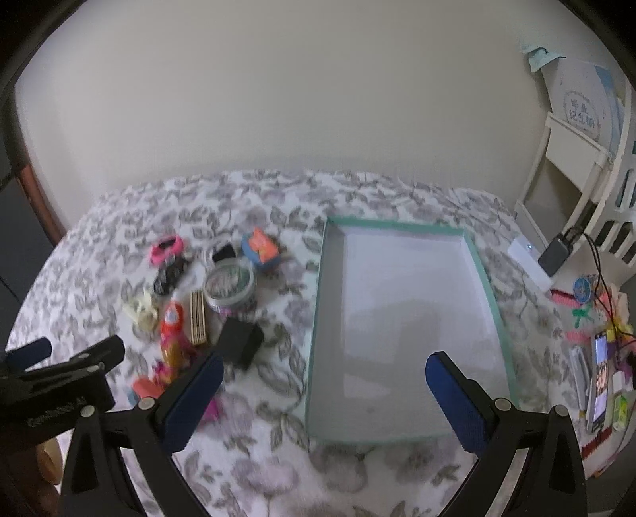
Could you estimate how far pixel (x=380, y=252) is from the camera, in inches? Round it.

Approximately 14 inches.

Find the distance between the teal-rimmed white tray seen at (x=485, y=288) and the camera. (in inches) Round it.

Close to 11 inches.

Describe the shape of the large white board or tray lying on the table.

Rectangular with rounded corners

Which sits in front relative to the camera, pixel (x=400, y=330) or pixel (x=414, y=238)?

Pixel (x=400, y=330) is closer to the camera.

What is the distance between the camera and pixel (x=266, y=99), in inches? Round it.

16 inches, roughly.

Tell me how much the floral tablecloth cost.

The photo can't show what the tablecloth cost, so I can't tell.

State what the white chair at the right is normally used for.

It is normally used for sitting on.

